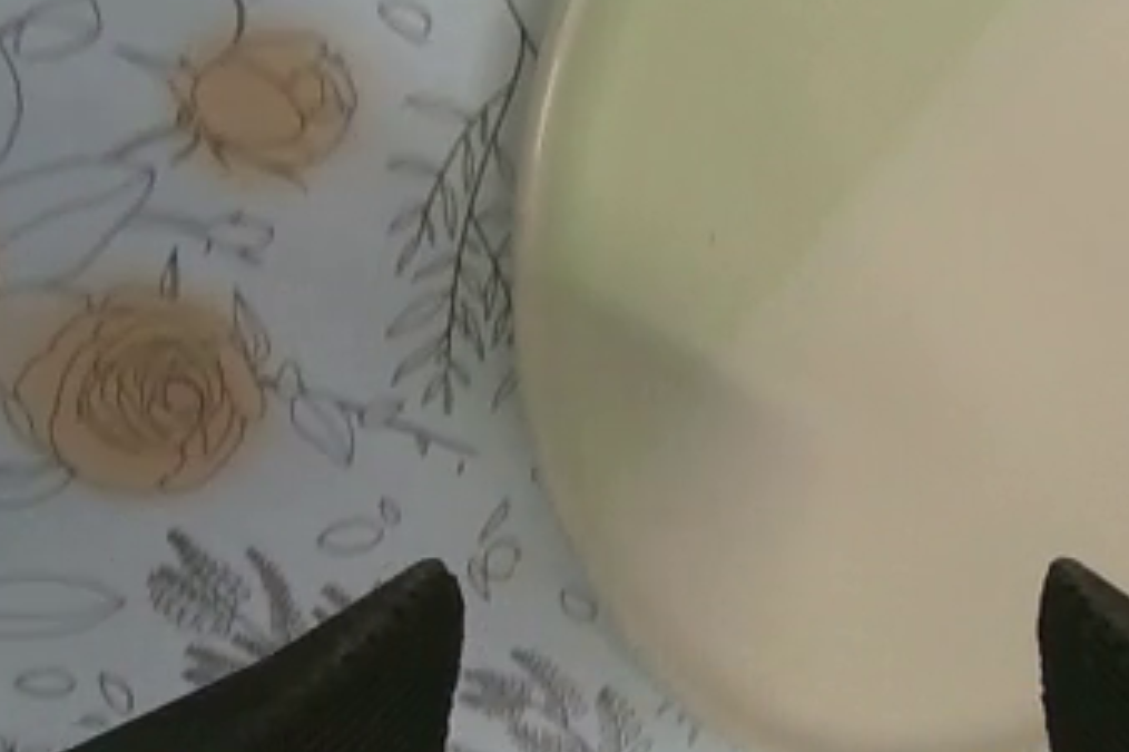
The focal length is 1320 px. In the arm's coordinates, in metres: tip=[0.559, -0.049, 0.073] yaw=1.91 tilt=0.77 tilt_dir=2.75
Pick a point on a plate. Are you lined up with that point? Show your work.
Plate: at (1003, 115)
Where the gripper would land if it went straight down: (569, 460)
Offset right in the picture ≈ 0.085 m
Offset up in the picture ≈ 0.043 m
Picture right, in the arm's axes = (cos(yaw), sin(yaw)) = (cos(1.91), sin(1.91)) = (-0.333, 0.943)
Picture up, in the arm's axes = (-sin(yaw), cos(yaw)) = (-0.943, -0.333)
Move = offset right × picture right + offset up × picture up = 0.085 × (-0.333, 0.943) + 0.043 × (-0.943, -0.333) = (-0.069, 0.066) m
New position = tip + move = (0.559, -0.049) + (-0.069, 0.066) = (0.490, 0.017) m
Distance to move = √((-0.069)² + 0.066²) = 0.095 m
Lined up (within 0.02 m)? 0.095 ≥ 0.02, so no
